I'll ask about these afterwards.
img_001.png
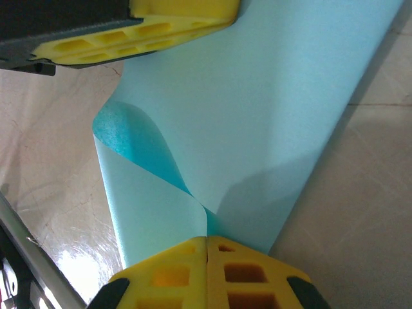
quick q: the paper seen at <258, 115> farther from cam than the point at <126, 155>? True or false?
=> False.
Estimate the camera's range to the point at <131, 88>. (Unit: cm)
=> 11.4
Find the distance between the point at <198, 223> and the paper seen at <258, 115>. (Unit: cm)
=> 4.6
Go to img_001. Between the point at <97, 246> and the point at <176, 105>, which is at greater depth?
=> point at <97, 246>
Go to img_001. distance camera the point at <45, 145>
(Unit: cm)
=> 18.5
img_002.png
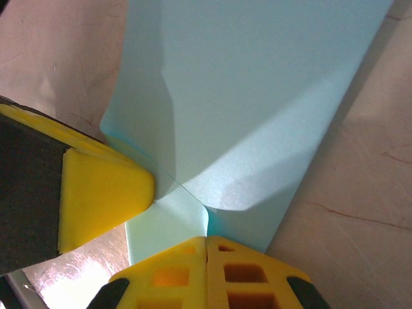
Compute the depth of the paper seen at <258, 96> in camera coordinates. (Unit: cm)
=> 8.1
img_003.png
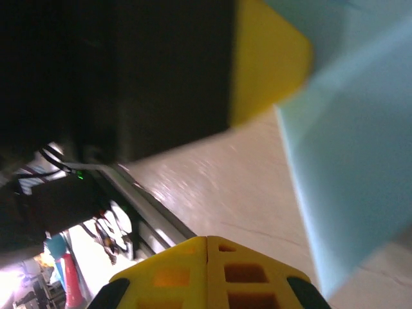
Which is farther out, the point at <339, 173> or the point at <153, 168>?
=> point at <153, 168>
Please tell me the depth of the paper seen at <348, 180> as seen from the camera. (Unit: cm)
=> 9.2
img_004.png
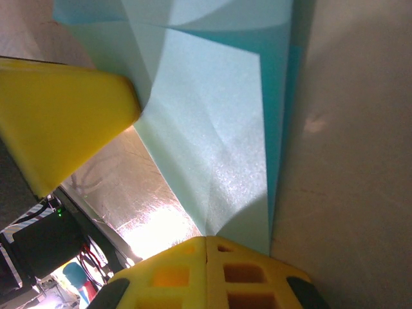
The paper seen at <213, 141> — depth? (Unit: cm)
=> 6.7
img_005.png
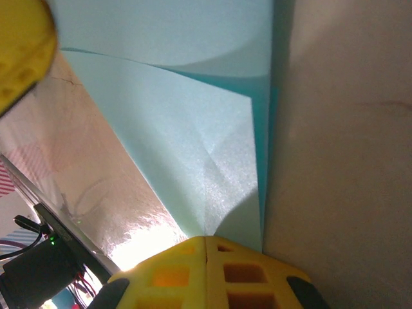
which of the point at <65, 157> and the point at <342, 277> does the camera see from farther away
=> point at <65, 157>
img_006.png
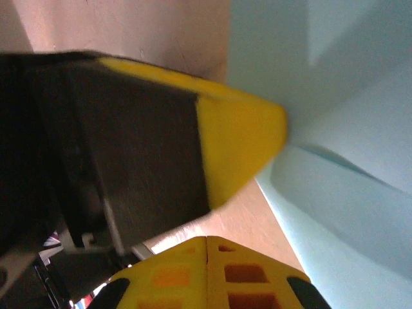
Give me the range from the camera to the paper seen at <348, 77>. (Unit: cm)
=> 7.3
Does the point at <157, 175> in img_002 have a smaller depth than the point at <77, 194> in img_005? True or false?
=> True.
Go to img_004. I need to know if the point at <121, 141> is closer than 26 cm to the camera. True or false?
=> True.
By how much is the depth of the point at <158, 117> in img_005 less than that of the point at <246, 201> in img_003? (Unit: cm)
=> 5.3
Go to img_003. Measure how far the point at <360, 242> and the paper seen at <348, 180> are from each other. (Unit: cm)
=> 2.5
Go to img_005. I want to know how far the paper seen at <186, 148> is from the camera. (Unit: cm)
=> 7.7
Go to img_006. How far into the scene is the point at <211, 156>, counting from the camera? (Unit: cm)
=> 6.7
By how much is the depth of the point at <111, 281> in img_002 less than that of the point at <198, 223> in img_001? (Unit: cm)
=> 3.4
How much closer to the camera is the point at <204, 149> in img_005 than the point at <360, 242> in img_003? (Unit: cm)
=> 2.3
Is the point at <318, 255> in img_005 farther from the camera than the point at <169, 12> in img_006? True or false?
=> False.
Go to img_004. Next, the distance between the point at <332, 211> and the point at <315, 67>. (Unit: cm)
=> 2.8
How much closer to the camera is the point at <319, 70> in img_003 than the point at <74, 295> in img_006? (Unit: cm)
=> 18.2
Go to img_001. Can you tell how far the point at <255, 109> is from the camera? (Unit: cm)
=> 8.0
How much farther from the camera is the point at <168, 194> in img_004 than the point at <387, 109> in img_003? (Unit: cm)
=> 2.4
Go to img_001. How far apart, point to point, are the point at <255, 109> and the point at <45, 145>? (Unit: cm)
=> 17.0
